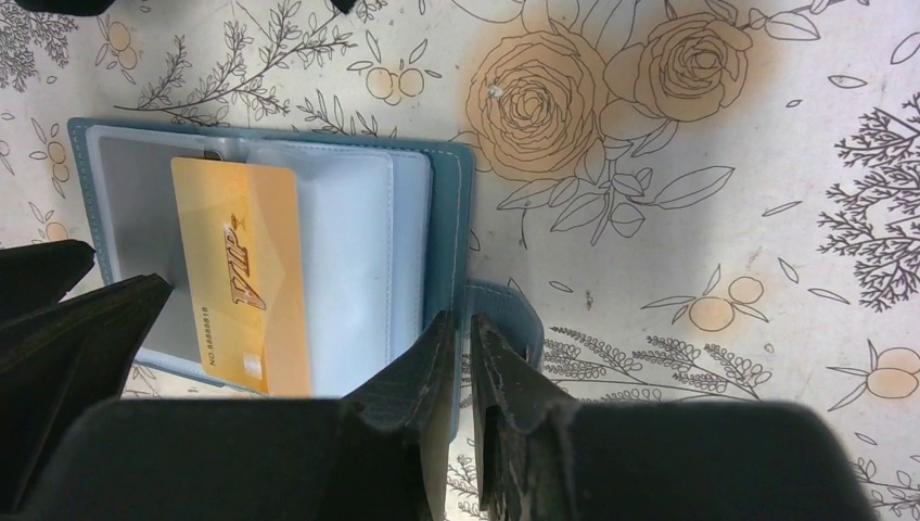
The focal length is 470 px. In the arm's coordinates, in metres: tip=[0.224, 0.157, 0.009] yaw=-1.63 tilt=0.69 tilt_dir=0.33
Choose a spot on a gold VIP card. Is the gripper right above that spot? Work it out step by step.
Gold VIP card: at (234, 195)
Spot straight below the gripper: (465, 319)
Gap right in the image ≈ -0.075 m
Gap up in the image ≈ 0.040 m
Image right, in the arm's axes = (cos(yaw), sin(yaw)) = (cos(-1.63), sin(-1.63)) = (-0.059, -0.998)
Image up, in the arm's axes = (-sin(yaw), cos(yaw)) = (0.998, -0.059)
Move = gap right * image right + gap up * image up = -0.075 * (-0.059, -0.998) + 0.040 * (0.998, -0.059) = (0.044, 0.072) m
New position = tip + move = (0.224, 0.157) + (0.044, 0.072) = (0.268, 0.229) m
Length of the move = sqrt(0.044^2 + 0.072^2) = 0.084 m
Lined up (within 0.02 m)? 0.084 >= 0.02, so no
